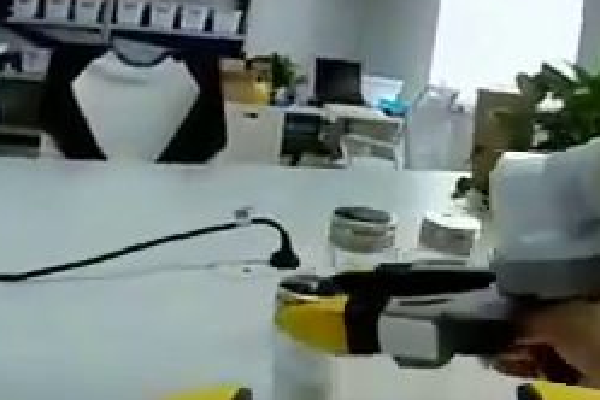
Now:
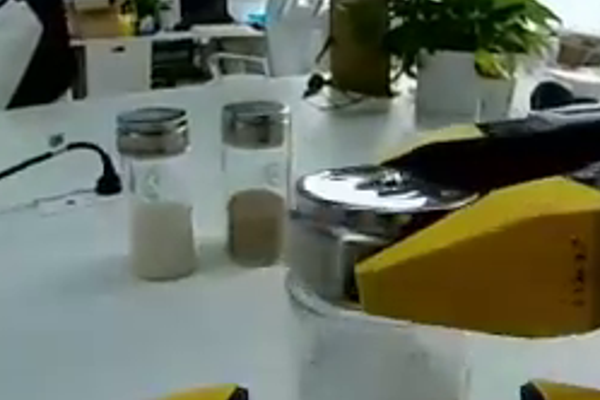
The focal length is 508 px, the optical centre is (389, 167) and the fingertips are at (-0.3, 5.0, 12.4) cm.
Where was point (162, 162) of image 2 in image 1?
[364, 256]
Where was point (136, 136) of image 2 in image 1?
[349, 232]
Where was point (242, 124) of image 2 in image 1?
[441, 234]
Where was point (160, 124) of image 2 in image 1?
[371, 225]
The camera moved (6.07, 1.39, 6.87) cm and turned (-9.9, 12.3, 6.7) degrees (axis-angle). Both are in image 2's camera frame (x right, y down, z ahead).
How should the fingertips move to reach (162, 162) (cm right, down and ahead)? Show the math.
Same point in image 1: (364, 256)
Lens distortion: too large to triangulate
Depth ≈ 33.0 cm
Right of the camera ≈ -15.8 cm
Down from the camera ≈ -0.3 cm
From the fingertips = (right, down, depth) - fingertips = (-15.8, -0.3, 33.0) - (-0.3, 5.0, 12.4) = (-15.5, -5.3, 20.6) cm
Between the fingers? no
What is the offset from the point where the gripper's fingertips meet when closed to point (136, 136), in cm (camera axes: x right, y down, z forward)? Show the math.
Same point in image 1: (349, 232)
Lens distortion: too large to triangulate
Depth ≈ 31.8 cm
Right of the camera ≈ -17.4 cm
Down from the camera ≈ -2.1 cm
From the fingertips = (right, down, depth) - fingertips = (-17.4, -2.1, 31.8) - (-0.3, 5.0, 12.4) = (-17.1, -7.1, 19.4) cm
Between the fingers? no
